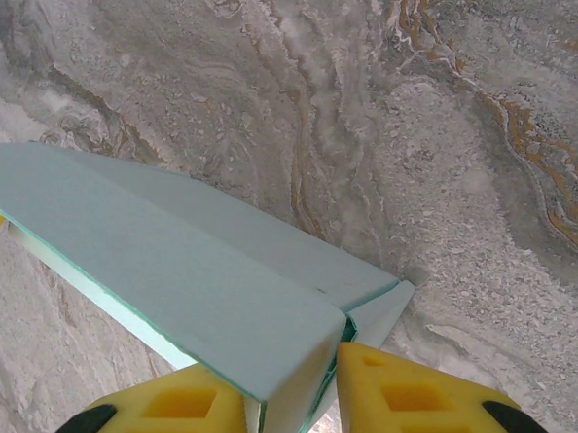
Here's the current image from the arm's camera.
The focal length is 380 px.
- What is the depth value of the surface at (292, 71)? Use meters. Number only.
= 0.23
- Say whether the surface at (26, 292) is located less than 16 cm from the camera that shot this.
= no
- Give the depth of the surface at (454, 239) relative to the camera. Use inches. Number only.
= 7
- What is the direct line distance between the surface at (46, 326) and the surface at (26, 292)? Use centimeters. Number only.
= 4
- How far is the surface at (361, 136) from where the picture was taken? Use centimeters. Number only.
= 21
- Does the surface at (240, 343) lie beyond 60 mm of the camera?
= yes
